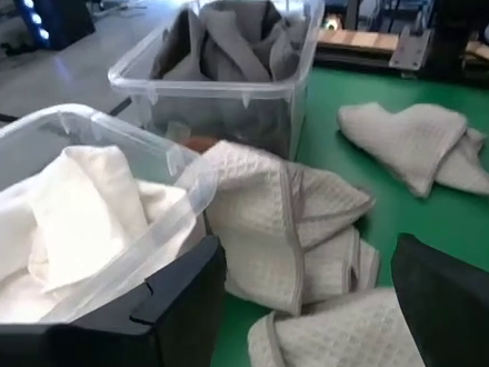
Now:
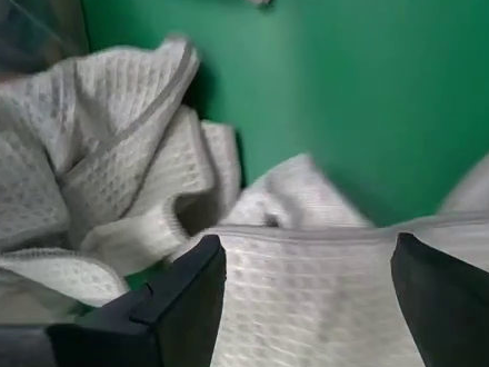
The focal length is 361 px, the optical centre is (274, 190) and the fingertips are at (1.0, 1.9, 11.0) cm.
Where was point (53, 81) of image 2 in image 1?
[296, 169]
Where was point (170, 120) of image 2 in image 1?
[344, 227]
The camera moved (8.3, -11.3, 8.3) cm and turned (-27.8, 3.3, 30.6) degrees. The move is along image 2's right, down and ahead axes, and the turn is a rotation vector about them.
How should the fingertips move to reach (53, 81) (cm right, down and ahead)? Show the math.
Match in image 1: (296, 169)
Lens distortion: small
Corrected for the turn = (296, 169) rotated by (27.8, -3.3, -30.6) degrees = (210, -23)
Shift in x = 210 - 53 = 157 px
Pixels from centre = 210 - 274 = -64 px
Depth = (focal length × move right - pixels from centre × move ahead) / shift = (361 × 8.3 - (-64) × 8.3) / 157 = (2996.3 - (-531.2)) / 157 = 3527.5 / 157 = 22.5 cm
Right of the camera ≈ -13.9 cm
Down from the camera ≈ -6.9 cm
From the fingertips = (right, down, depth) - fingertips = (-13.9, -6.9, 22.5) - (1.0, 1.9, 11.0) = (-14.9, -8.8, 11.5) cm
Between the fingers? no
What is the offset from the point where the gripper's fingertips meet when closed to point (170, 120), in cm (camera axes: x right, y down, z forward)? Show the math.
Match in image 1: (344, 227)
Lens distortion: small
Corrected for the turn = (344, 227) rotated by (27.8, -3.3, -30.6) degrees = (289, 13)
Shift in x = 289 - 170 = 119 px
Pixels from centre = 289 - 274 = 15 px
Depth = (focal length × move right - pixels from centre × move ahead) / shift = (361 × 8.3 - 15 × 8.3) / 119 = (2996.3 - 124.5) / 119 = 2871.8 / 119 = 24.1 cm
Right of the camera = (x - centre x) × depth / focal length = (170 - 274) × 24.1 / 361 = -6.9 cm
Down from the camera = (y - centre y) × depth / focal length = (120 - 190) × 24.1 / 361 = -4.7 cm
From the fingertips = (right, down, depth) - fingertips = (-6.9, -4.7, 24.1) - (1.0, 1.9, 11.0) = (-7.9, -6.6, 13.1) cm
Between the fingers? no
